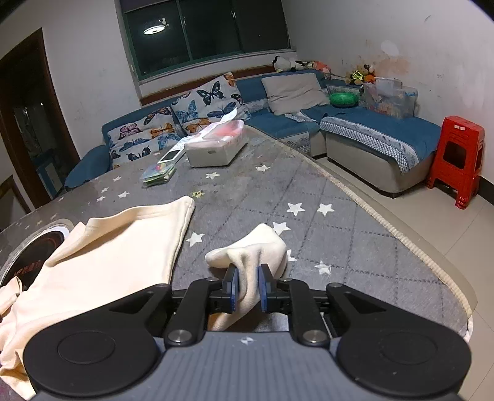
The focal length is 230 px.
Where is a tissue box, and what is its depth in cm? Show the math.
Position in the image: (215, 148)
Endpoints: (210, 132), (229, 163)
Size in pixels = √((229 − 210)² + (163 − 132)²) = 36 px
Real size ≈ 6.9 cm
Distance from the camera = focal length × real size / size in pixels = 230 × 6.9 / 36 = 44.1 cm
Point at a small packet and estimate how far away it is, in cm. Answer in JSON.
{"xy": [159, 172], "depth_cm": 42.9}
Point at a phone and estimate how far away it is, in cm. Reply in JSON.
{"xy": [169, 155], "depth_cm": 51.3}
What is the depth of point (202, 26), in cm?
213.5
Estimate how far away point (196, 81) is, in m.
2.138
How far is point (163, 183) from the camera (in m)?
0.424
